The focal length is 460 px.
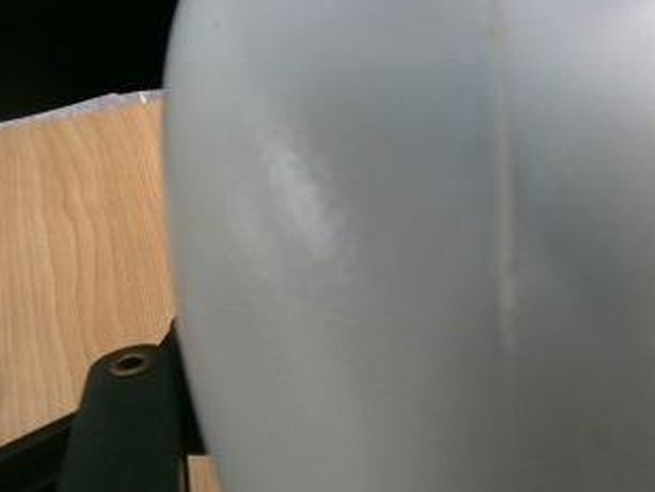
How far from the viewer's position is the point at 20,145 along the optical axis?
0.43 meters

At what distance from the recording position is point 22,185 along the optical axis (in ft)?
1.31

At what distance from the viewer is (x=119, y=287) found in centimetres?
33.9

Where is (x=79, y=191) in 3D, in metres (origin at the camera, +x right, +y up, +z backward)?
(-0.208, 0.045, -0.395)

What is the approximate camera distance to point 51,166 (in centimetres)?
41.3

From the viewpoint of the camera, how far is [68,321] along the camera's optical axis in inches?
12.62

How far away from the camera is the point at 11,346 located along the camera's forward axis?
12.15 inches

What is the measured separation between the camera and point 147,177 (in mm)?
408

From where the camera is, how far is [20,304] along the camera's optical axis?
0.33 metres

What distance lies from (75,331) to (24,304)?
0.153 feet

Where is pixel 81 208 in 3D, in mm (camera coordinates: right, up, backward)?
(-200, 30, -384)

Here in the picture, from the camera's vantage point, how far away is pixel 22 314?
32.3cm

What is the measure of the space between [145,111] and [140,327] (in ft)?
0.80

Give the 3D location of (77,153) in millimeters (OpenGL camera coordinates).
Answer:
(-225, 83, -424)
